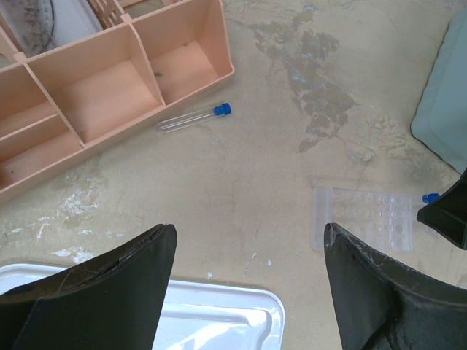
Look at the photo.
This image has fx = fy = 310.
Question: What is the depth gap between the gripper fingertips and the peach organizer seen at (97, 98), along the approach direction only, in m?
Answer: I'd say 0.166 meters.

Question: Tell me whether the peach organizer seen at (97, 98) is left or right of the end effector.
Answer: Left, judging by the image.

